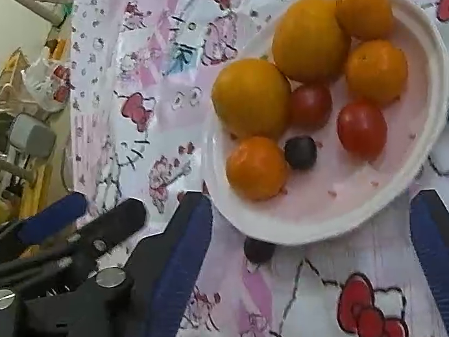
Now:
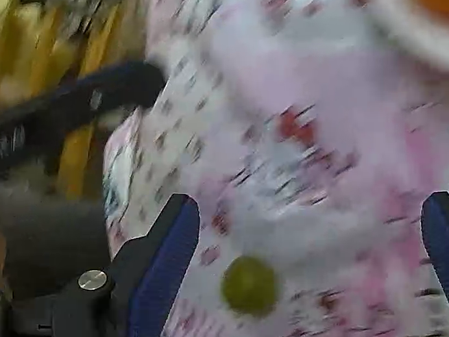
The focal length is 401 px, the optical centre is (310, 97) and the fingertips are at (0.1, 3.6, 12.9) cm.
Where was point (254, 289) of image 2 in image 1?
out of view
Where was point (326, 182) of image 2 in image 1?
[204, 313]
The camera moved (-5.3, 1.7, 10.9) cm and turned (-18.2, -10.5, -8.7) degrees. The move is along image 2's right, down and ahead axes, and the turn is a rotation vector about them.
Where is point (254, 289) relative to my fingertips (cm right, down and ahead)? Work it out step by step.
Match in image 1: out of view, so can't triangulate
Estimated depth: about 18.6 cm
Right of the camera: about -2.8 cm
Down from the camera: about 9.7 cm
From the fingertips = (right, down, depth) - fingertips = (-2.8, 9.7, 18.6) - (0.1, 3.6, 12.9) = (-2.9, 6.1, 5.7) cm
If I closed now, would that point be between the fingertips? no
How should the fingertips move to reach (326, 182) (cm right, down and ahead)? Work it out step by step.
Match in image 1: (204, 313)
Lens distortion: too large to triangulate
Estimated depth: about 20.7 cm
Right of the camera = (x - centre x) * depth / focal length = (326 - 310) * 20.7 / 401 = 0.8 cm
Down from the camera = (y - centre y) * depth / focal length = (182 - 97) * 20.7 / 401 = 4.4 cm
From the fingertips = (right, down, depth) - fingertips = (0.8, 4.4, 20.7) - (0.1, 3.6, 12.9) = (0.7, 0.8, 7.8) cm
If I closed now, would that point be between the fingertips? no
